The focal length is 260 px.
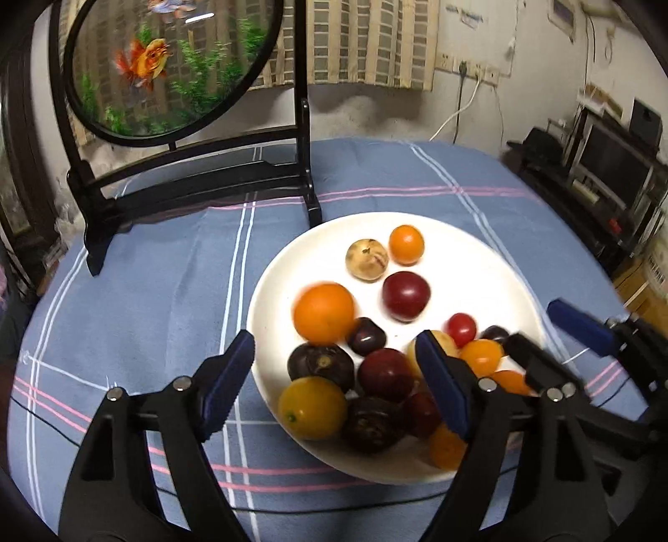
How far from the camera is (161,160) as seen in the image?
0.257 m

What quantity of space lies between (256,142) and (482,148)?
1.122 meters

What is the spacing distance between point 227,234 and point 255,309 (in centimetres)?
15.1

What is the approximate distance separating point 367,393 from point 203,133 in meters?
1.011

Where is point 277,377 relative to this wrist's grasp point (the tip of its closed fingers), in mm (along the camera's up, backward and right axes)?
(-43, -30, -38)

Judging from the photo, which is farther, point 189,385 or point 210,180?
point 210,180

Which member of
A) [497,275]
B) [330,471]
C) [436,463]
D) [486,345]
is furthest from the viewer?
[497,275]

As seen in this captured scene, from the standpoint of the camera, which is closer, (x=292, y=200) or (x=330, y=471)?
(x=330, y=471)

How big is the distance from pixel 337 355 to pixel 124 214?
1.221 ft

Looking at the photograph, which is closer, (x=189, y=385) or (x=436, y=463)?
(x=189, y=385)

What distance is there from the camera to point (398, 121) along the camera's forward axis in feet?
2.892

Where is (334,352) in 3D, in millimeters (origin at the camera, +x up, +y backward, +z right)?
(-60, -169, 0)

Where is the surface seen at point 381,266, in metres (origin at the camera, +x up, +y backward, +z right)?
(-0.002, -0.228, 0.043)

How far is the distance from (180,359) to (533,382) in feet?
0.817

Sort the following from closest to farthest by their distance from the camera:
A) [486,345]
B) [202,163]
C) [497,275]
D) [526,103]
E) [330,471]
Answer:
[330,471]
[486,345]
[497,275]
[202,163]
[526,103]

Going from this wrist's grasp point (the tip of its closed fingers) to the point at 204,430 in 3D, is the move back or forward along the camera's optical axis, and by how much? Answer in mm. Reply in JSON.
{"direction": "back", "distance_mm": 73}

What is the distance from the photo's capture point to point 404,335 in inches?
8.06

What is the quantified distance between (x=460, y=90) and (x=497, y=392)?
1141 millimetres

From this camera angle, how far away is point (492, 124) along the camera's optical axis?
0.879 metres

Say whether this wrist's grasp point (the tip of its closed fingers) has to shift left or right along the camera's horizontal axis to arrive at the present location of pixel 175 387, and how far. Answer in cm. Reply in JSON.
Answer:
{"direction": "left", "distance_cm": 5.1}

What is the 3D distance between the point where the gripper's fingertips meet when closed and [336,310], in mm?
41

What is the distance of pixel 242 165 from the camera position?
0.304 m

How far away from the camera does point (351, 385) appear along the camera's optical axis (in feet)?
0.517

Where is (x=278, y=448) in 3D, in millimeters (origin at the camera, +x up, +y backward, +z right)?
(-129, -142, -38)

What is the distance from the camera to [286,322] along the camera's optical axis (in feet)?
0.671

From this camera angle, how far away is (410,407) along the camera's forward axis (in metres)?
0.141

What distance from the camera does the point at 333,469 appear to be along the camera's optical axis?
0.134m
